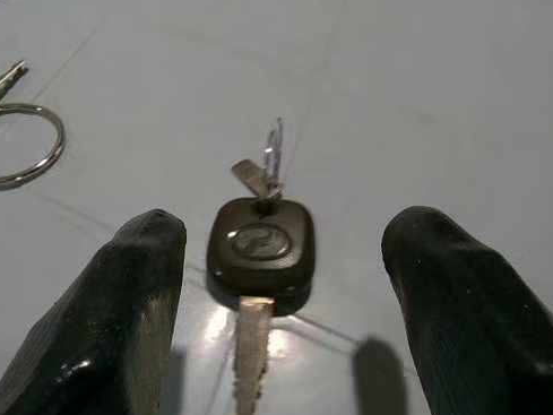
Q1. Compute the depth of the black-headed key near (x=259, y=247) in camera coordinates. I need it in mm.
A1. 142

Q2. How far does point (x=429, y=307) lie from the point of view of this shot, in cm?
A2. 8.0

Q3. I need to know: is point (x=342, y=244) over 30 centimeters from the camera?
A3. No

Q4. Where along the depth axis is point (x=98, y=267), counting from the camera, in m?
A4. 0.072

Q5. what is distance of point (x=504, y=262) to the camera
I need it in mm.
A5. 74

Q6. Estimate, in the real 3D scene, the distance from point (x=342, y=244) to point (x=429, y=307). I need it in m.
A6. 0.076

